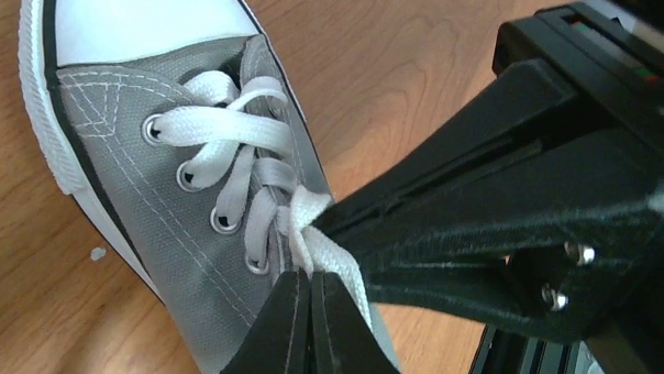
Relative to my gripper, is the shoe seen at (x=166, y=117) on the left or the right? left
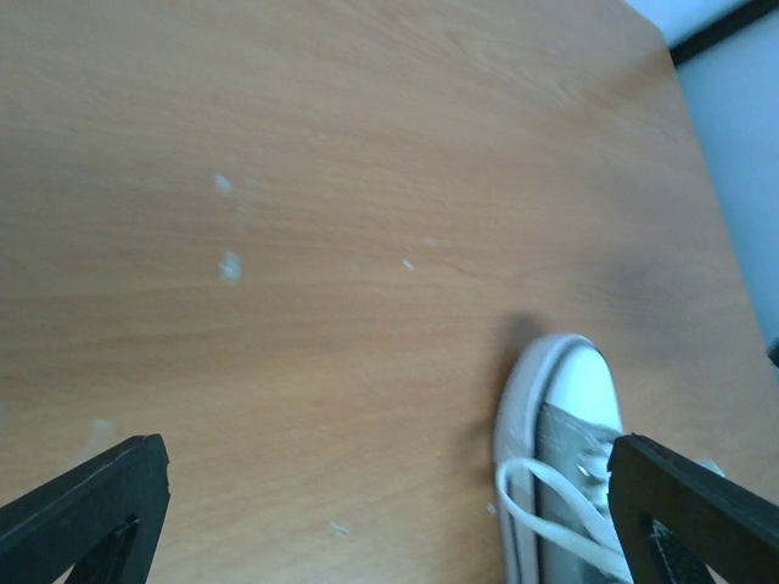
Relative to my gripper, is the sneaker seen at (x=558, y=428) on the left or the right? right
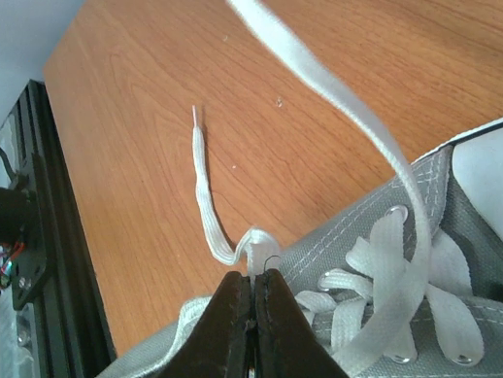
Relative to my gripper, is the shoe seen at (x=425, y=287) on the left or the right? right
